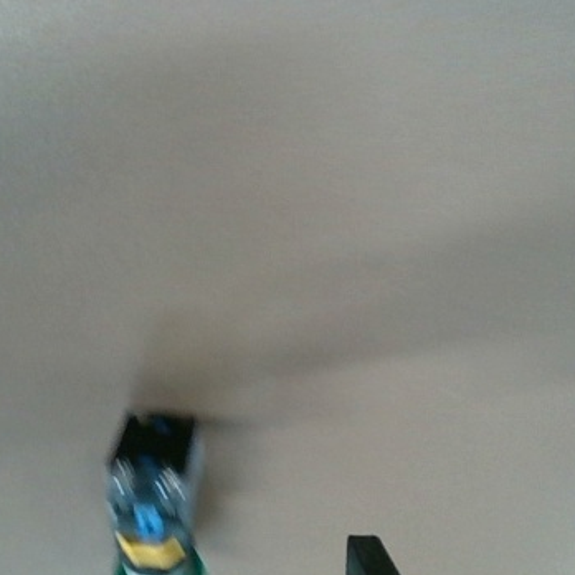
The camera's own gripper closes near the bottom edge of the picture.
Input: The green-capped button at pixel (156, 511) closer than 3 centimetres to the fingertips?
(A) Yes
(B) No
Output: B
